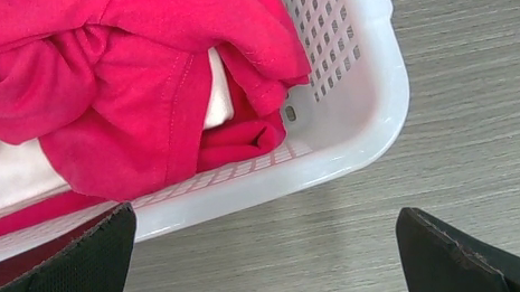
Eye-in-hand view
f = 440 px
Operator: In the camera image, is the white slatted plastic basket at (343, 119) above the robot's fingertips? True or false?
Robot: true
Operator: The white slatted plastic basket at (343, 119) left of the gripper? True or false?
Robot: false
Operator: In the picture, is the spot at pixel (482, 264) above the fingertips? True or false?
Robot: false
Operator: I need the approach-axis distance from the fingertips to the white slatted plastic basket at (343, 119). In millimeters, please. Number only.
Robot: 79
